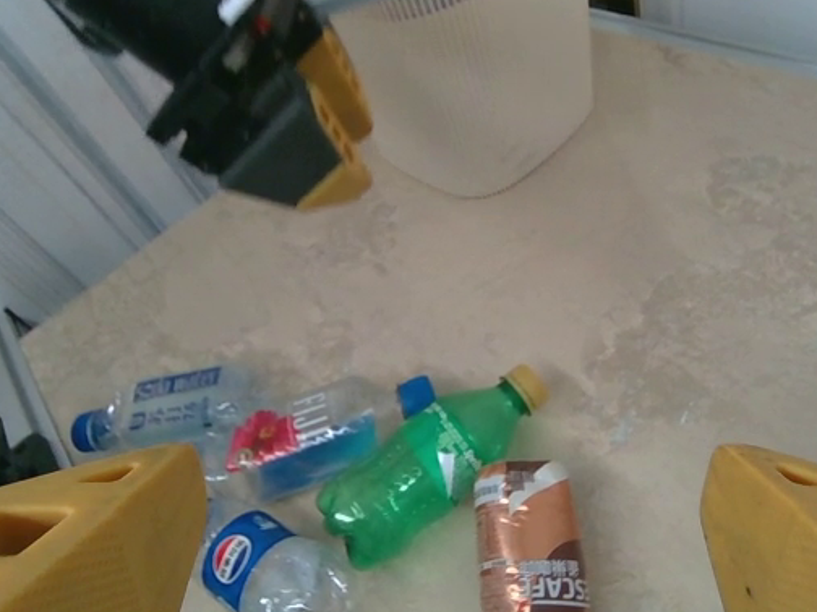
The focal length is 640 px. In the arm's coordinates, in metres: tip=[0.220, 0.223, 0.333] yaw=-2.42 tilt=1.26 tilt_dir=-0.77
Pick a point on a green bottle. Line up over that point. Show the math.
Green bottle: pixel (420, 471)
Where the gripper would land: below the picture
Error right in the picture ~ -0.091 m
Error up in the picture ~ 0.132 m
Picture right, in the arm's axes = (cos(yaw), sin(yaw)) = (cos(-2.42), sin(-2.42)) = (-0.751, -0.661)
Picture up, in the arm's axes = (-sin(yaw), cos(yaw)) = (0.661, -0.751)
Move = error right * picture right + error up * picture up = -0.091 * (-0.751, -0.661) + 0.132 * (0.661, -0.751) = (0.156, -0.039) m
Goal = tip + move = (0.220, 0.223) + (0.156, -0.039) = (0.376, 0.184) m
Length of the move = sqrt(0.156**2 + (-0.039)**2) = 0.161 m
Lined up before moving (within 0.02 m)? 0.161 >= 0.02, so no
